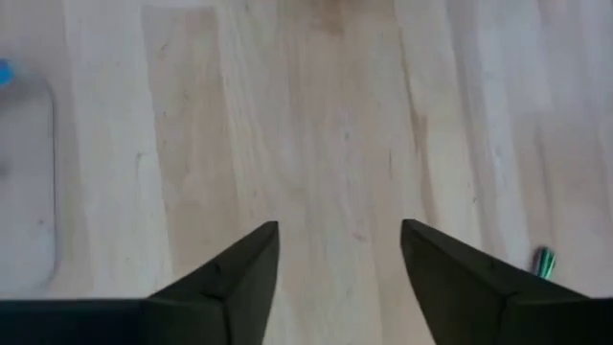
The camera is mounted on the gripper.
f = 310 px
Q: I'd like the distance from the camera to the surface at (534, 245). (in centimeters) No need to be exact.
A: Around 26 cm
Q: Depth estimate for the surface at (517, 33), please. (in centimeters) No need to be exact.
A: Around 27 cm
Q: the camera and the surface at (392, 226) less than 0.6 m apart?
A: Yes
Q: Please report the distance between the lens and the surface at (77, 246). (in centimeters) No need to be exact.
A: Around 19 cm
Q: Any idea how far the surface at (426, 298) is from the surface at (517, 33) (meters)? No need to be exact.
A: Around 0.29 m
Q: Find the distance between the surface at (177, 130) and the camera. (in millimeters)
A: Around 207 mm
